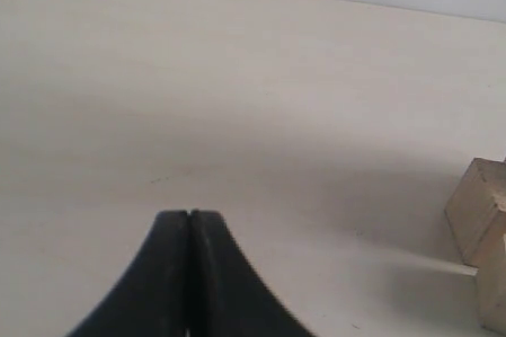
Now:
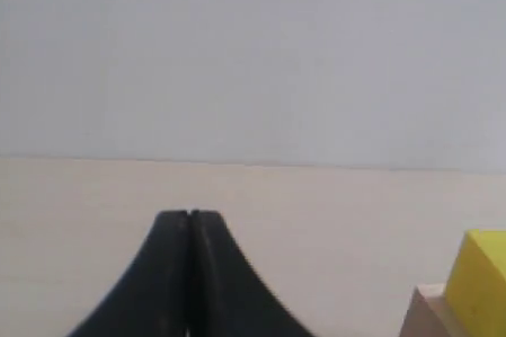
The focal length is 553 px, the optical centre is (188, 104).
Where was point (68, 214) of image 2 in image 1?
[147, 19]
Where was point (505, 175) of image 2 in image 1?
out of view
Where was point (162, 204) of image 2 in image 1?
[243, 21]
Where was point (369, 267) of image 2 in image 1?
[459, 95]
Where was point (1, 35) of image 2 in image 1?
out of view
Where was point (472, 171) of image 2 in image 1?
out of view
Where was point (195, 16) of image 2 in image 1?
out of view
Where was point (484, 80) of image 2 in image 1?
out of view
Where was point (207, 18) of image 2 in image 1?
out of view
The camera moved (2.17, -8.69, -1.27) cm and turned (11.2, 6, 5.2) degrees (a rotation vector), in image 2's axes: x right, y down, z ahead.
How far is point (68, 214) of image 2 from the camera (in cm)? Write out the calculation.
In image 1: (147, 19)
Lens distortion: small
Corrected for the turn = (147, 19) rotated by (-11.2, -6, -5.2) degrees = (86, 134)
Disparity in y = 134 - 214 = -80 px
Pixels from centre = 134 - 104 = 30 px
Depth = (focal length × move down - pixels from centre × move ahead) / disparity = (553 × (-8.69) - 30 × (-1.27)) / (-80) = (-4805.57 - (-38.1)) / (-80) = -4767.47 / (-80) = 59.6 cm
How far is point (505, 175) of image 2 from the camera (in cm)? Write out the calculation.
In image 1: out of view, so can't triangulate
Depth ≈ 76.8 cm
